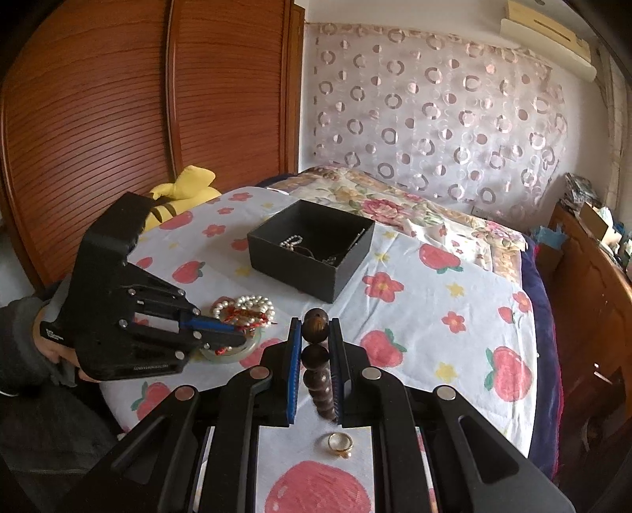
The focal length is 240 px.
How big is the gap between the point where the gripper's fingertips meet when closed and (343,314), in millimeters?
153

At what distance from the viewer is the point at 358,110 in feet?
5.95

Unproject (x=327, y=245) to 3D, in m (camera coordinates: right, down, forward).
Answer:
(0.020, -0.032, 0.378)

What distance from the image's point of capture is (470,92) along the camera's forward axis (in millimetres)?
1221

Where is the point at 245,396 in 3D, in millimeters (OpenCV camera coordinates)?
(-22, 41, 66)

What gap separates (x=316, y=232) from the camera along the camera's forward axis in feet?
1.28

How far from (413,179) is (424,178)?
102 millimetres

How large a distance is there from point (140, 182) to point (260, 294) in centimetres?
83.0

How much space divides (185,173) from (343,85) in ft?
6.01

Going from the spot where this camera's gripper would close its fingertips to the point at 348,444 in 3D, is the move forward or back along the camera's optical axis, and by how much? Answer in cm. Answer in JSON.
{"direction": "forward", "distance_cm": 3.2}

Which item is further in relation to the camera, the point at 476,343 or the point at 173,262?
the point at 173,262

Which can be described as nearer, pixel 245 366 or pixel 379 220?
pixel 245 366

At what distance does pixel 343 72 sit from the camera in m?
1.65

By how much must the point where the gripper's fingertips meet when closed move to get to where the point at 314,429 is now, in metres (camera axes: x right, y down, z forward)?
(-0.002, 0.101, 0.044)

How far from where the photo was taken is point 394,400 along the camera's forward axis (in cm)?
6.4

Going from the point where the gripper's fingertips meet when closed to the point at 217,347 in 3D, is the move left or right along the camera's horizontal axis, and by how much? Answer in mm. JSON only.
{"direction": "left", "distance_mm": 86}

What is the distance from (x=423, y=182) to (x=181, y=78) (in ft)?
6.33

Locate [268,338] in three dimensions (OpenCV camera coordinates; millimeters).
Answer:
(-49, 77, 246)

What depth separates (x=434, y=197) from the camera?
1.90 meters

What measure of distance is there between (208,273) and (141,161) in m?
0.75

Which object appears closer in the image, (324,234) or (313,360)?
(313,360)

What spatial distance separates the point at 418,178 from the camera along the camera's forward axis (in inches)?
74.18

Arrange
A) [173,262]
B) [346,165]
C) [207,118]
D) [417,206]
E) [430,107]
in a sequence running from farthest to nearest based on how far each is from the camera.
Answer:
1. [346,165]
2. [430,107]
3. [417,206]
4. [207,118]
5. [173,262]

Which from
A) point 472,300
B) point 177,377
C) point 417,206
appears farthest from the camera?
point 417,206

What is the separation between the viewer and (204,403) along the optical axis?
0.07 metres

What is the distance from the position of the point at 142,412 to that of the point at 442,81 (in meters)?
2.28

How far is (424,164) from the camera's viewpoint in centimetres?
178.9
